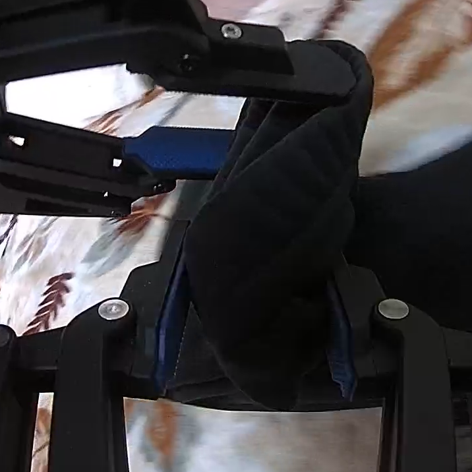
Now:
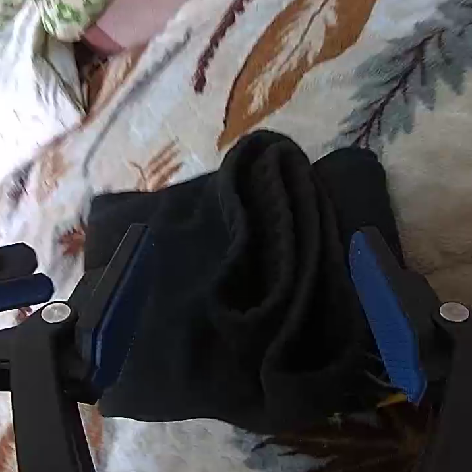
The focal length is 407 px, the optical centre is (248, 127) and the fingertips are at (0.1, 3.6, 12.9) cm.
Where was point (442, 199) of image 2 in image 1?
out of view
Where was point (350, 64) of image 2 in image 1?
out of view
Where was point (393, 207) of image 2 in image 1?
out of view
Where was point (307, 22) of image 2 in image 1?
[442, 12]
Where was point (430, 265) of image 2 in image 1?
out of view
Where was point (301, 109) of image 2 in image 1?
[448, 87]
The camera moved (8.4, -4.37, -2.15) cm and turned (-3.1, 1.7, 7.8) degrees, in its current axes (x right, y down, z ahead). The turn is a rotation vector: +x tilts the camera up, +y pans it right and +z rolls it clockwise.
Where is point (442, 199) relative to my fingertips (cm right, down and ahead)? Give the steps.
Same point in image 1: out of view, so can't triangulate
Estimated depth ≈ 15.9 cm
Right of the camera ≈ 8.3 cm
Down from the camera ≈ 3.1 cm
From the fingertips = (right, down, depth) - fingertips = (8.3, 3.1, 15.9) - (0.1, 3.6, 12.9) = (8.2, -0.5, 3.0) cm
Would closing now pinch that exact spot? no
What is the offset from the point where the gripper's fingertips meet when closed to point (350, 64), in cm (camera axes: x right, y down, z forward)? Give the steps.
Same point in image 1: out of view, so can't triangulate
Estimated depth ≈ 24.5 cm
Right of the camera ≈ 6.3 cm
Down from the camera ≈ -3.9 cm
From the fingertips = (right, down, depth) - fingertips = (6.3, -3.9, 24.5) - (0.1, 3.6, 12.9) = (6.2, -7.5, 11.6) cm
Would closing now pinch that exact spot? no
